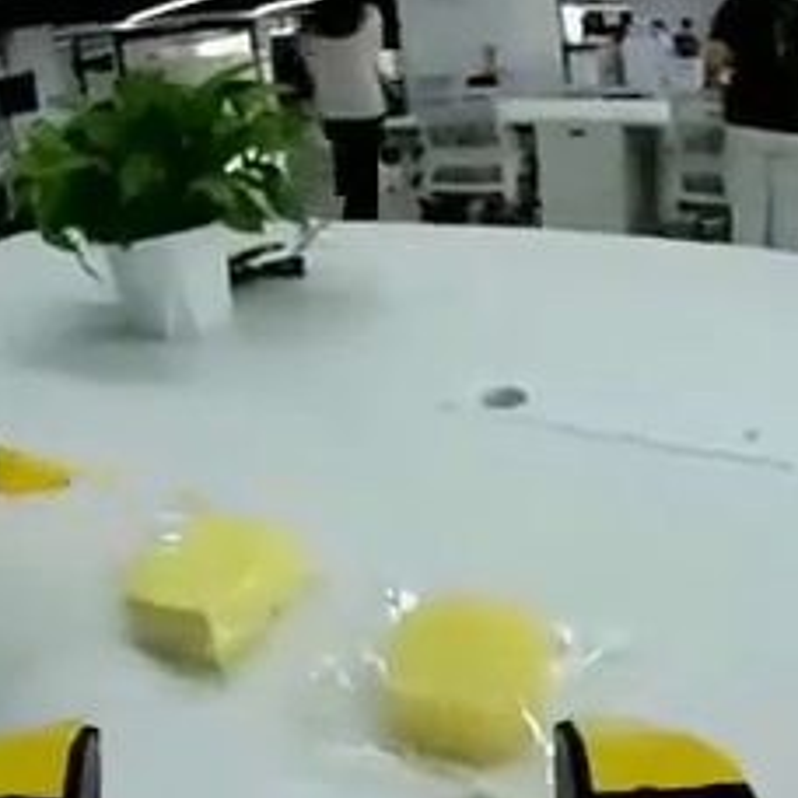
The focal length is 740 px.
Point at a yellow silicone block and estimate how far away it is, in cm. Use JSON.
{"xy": [208, 586], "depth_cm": 38.8}
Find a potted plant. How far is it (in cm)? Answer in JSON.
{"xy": [169, 159], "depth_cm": 77.7}
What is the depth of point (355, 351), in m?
0.766
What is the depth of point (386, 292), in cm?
94.4
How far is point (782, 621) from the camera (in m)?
0.336
